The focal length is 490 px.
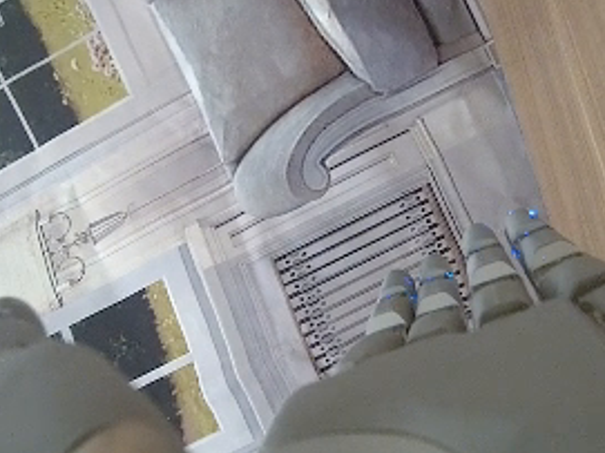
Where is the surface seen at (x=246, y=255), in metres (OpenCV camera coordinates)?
(-0.057, 0.029, 0.546)

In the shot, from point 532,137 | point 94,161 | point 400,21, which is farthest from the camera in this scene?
point 94,161

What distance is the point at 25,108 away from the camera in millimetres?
608

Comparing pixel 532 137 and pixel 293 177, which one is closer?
pixel 532 137

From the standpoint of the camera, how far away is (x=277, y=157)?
1.787 ft

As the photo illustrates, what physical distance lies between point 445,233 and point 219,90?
11.33 inches

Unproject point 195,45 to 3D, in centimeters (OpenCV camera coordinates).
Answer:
(-11.5, -18.4, 56.2)

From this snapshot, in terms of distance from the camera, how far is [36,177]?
2.016 ft

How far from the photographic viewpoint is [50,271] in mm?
605

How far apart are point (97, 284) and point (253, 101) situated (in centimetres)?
25.9

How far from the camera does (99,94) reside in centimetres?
59.0

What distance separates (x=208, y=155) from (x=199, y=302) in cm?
15.0

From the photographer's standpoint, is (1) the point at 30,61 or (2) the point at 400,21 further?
(1) the point at 30,61

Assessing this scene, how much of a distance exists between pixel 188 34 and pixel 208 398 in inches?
14.40

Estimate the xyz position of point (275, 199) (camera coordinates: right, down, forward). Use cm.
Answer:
(-2.6, -2.7, 54.3)

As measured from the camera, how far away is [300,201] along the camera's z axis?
0.54 metres

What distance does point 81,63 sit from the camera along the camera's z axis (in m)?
0.59

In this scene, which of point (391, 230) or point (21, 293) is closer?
point (391, 230)

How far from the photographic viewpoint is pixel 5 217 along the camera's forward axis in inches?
24.60

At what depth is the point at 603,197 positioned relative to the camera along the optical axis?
33.2 cm

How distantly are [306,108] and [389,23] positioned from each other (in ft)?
0.40

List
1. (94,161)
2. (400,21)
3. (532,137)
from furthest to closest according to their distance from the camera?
(94,161) > (400,21) > (532,137)

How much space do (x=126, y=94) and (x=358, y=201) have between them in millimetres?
288
